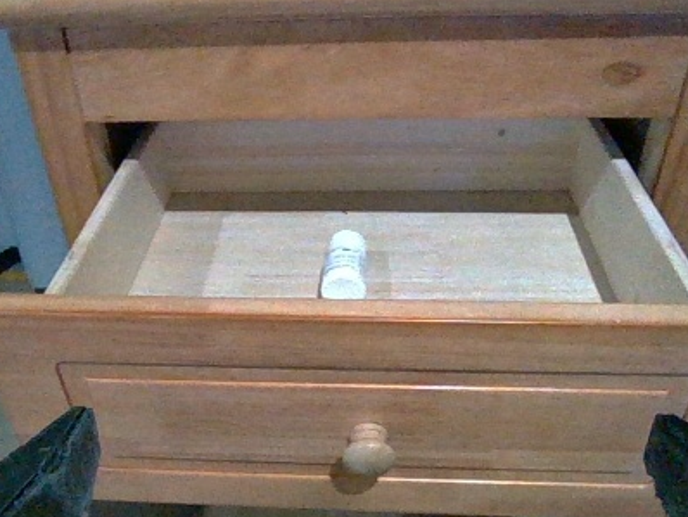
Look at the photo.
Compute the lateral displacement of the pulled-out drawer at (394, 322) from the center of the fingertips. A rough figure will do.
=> Right 3 cm
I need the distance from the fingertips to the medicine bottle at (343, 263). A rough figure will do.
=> Approximately 32 cm
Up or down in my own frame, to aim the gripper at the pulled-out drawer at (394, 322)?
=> Down
